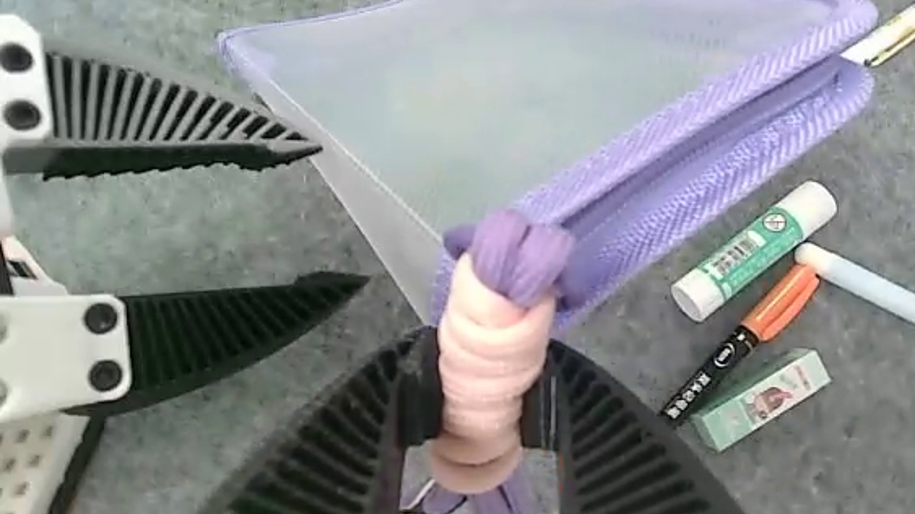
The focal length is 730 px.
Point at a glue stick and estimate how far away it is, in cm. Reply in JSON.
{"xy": [758, 249], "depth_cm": 32.2}
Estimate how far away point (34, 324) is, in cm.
12.4
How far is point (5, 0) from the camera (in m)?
0.31
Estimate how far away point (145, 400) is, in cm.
14.4
